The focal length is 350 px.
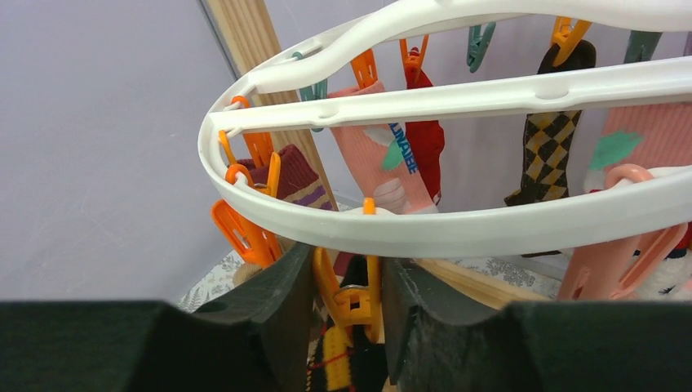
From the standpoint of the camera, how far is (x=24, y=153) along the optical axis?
53.0 centimetres

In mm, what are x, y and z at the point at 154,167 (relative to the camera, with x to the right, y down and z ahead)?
(-379, -63, 683)

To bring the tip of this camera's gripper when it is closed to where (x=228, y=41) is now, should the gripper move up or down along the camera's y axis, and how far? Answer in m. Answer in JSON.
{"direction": "up", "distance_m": 0.163}

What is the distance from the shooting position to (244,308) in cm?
7.3

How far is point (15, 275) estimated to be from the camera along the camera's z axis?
56.2 cm

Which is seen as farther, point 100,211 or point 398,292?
point 100,211

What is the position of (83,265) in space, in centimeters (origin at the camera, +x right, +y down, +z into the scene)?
(-48.1, 11.9, 63.1)

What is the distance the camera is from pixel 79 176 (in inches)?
23.29

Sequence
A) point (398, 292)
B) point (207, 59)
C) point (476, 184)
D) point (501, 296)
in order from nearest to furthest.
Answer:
point (398, 292) → point (501, 296) → point (476, 184) → point (207, 59)

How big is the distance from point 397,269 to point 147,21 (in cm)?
70.4

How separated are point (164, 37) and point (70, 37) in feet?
0.470

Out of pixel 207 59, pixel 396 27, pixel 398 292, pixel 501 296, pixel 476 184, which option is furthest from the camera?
pixel 207 59

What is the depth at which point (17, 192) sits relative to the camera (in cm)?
53.6

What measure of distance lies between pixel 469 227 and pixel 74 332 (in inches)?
3.51

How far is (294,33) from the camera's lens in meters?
0.601

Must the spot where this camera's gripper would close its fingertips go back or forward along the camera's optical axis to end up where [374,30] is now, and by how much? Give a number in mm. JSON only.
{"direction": "forward", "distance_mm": 70}

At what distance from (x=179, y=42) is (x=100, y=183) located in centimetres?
29.6

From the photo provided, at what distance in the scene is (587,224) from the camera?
0.313 ft

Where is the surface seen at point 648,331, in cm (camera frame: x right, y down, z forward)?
(2.7, 1.2, 3.2)

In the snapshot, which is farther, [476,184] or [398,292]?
[476,184]

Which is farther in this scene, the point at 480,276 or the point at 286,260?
the point at 480,276

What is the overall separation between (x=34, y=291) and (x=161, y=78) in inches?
16.70

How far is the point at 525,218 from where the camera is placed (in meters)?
0.096

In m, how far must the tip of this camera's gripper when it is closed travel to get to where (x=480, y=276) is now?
0.472

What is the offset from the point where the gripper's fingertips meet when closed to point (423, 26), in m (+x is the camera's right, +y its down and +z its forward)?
(0.048, -0.129, 0.074)

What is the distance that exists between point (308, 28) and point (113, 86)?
13.57 inches

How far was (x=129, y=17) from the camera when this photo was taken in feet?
1.923
